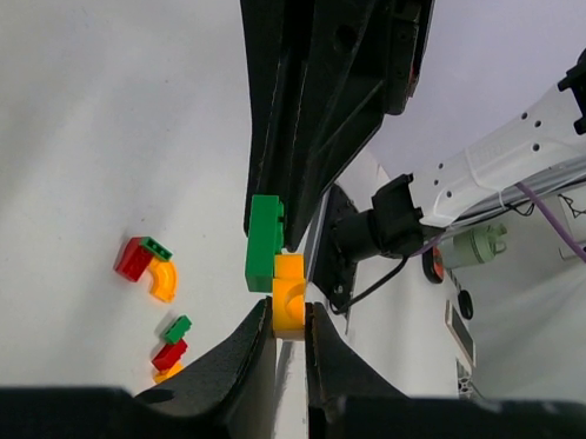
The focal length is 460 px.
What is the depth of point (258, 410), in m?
0.101
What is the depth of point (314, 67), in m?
0.151
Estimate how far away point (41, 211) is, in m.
0.309
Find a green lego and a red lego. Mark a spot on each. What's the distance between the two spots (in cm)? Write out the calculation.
Green lego: at (267, 211), depth ≈ 16.2 cm
Red lego: at (137, 258), depth ≈ 34.5 cm
Offset across the image ≈ 11.6 cm
Depth offset = 34.5 - 16.2 = 18.3 cm
Distance = sqrt(offset across the image^2 + depth offset^2) = sqrt(11.6^2 + 18.3^2) = 21.7 cm
